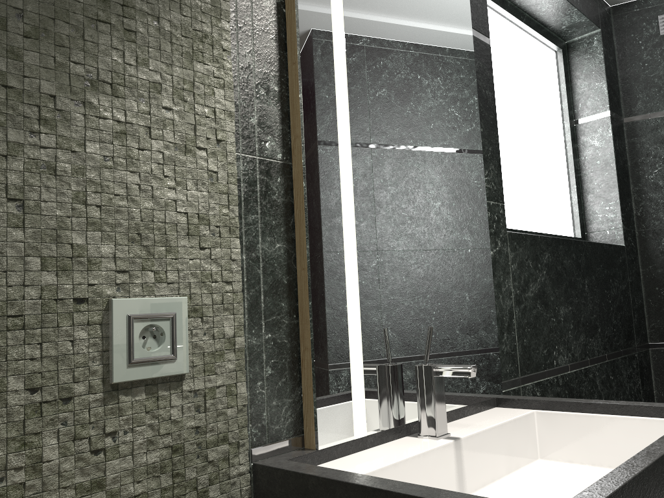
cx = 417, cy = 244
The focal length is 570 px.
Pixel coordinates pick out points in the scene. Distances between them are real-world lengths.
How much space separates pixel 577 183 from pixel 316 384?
6.61 feet

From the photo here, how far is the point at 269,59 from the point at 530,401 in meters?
1.06

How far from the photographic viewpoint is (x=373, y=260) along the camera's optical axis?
1.28 m

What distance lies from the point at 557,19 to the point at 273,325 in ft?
7.14

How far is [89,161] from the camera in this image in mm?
884

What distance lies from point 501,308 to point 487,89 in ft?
2.34

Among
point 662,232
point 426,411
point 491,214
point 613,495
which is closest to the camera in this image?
point 613,495

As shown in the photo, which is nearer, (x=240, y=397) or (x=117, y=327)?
(x=117, y=327)

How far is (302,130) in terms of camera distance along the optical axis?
1171 mm

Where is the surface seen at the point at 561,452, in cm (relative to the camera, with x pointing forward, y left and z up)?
(144, -37, -53)

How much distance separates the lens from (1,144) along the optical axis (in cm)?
80

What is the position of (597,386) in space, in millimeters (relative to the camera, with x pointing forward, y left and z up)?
(2220, -707, -554)

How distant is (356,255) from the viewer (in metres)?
1.24

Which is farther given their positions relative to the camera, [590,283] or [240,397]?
[590,283]

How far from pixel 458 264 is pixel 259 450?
706mm

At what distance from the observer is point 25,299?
79cm

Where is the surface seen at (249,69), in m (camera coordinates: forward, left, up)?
(1.14, 0.34, 0.35)

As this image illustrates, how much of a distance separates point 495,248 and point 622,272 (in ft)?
3.50

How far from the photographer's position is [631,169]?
9.27 ft

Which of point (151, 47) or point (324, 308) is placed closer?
point (151, 47)

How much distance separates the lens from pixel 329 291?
1166mm

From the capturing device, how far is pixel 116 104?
0.93 meters

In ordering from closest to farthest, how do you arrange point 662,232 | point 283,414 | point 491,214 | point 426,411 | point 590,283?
1. point 283,414
2. point 426,411
3. point 491,214
4. point 590,283
5. point 662,232
